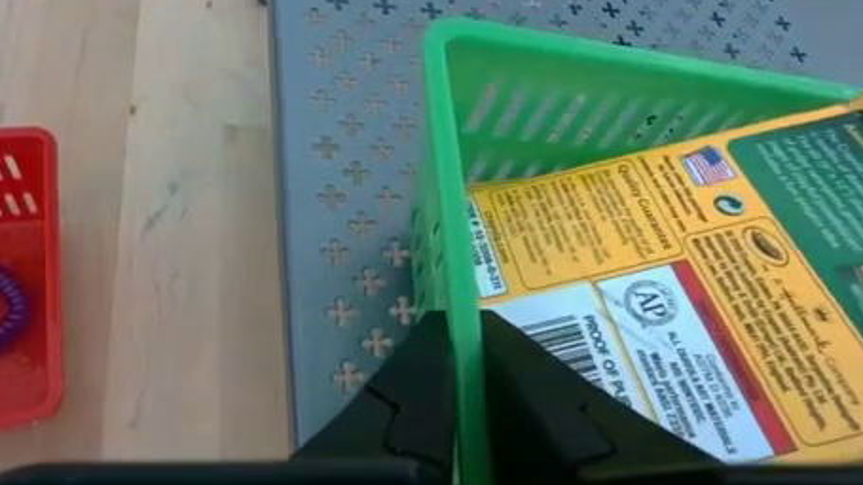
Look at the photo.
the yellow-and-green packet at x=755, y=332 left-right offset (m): right by 0.056
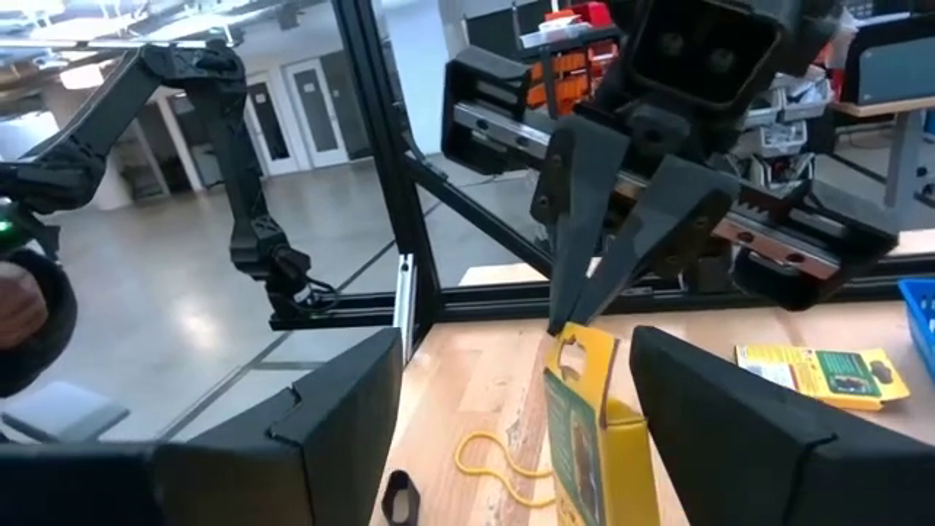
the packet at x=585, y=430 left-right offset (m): right by 0.016
